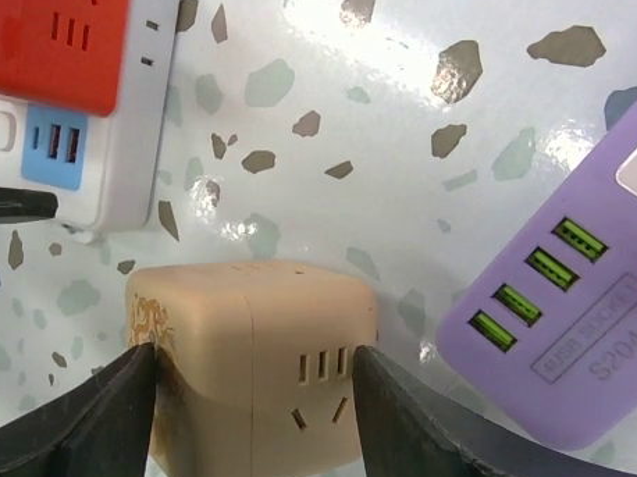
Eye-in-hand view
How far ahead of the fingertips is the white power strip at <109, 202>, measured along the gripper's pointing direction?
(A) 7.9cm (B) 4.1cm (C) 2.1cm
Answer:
(A) 7.9cm
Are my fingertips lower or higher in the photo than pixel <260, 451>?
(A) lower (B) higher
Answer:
(B) higher
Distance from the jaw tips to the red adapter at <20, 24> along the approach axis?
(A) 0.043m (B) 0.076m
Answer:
(B) 0.076m
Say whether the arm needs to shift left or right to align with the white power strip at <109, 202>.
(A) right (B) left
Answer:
(B) left
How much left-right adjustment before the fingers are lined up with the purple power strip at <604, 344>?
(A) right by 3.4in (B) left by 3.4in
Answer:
(A) right by 3.4in
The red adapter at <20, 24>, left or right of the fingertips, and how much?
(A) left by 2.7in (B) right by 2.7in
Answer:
(A) left by 2.7in
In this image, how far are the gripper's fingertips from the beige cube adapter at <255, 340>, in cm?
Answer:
1.4cm
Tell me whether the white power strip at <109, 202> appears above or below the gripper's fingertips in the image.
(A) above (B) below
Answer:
(A) above
